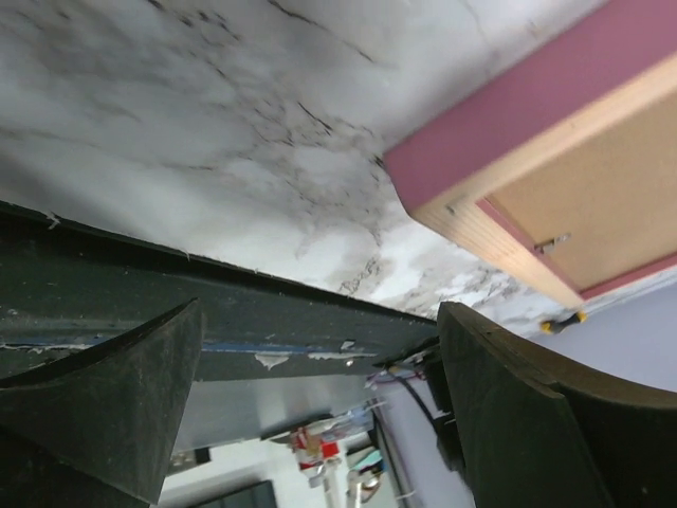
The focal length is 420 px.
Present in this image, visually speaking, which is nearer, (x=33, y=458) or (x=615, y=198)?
(x=33, y=458)

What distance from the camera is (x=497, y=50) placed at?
0.308 feet

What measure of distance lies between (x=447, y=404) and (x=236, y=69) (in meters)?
0.458

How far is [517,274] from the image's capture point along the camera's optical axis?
201 mm

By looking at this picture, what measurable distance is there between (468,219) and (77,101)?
100mm

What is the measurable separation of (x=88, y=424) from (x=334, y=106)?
83mm

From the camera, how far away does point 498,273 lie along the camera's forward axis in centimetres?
27.1

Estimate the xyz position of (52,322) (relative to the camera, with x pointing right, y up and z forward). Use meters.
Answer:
(-0.106, -0.023, 0.150)

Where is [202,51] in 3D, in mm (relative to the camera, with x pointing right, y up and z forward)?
(-25, 37, 73)

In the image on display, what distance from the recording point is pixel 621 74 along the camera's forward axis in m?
0.086

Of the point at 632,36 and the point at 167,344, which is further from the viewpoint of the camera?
the point at 167,344

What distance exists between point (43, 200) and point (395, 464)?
0.814 metres

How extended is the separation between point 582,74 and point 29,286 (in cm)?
16.1

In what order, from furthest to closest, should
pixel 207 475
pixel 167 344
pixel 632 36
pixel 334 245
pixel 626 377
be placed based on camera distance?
pixel 207 475 → pixel 626 377 → pixel 334 245 → pixel 167 344 → pixel 632 36

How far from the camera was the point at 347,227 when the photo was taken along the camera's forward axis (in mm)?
151

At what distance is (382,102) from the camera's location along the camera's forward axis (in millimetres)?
98

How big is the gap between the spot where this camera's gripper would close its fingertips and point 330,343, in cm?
16.9

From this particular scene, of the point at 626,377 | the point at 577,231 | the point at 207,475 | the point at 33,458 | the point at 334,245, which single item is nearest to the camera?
the point at 33,458

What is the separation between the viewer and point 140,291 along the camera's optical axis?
151 millimetres

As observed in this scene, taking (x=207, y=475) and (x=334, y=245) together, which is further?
(x=207, y=475)

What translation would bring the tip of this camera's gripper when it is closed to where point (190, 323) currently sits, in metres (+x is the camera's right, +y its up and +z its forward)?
(-0.042, -0.002, -0.015)

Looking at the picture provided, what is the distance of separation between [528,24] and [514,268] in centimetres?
12.1

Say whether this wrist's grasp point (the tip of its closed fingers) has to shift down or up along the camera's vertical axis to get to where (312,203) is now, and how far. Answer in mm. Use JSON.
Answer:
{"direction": "up", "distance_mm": 36}

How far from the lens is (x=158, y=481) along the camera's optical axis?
0.109 meters

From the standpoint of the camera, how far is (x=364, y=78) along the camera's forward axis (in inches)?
3.55

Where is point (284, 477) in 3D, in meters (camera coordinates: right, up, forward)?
(-0.303, -1.157, 2.176)

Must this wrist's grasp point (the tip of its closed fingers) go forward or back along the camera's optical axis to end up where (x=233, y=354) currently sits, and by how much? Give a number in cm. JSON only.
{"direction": "forward", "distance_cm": 10.3}
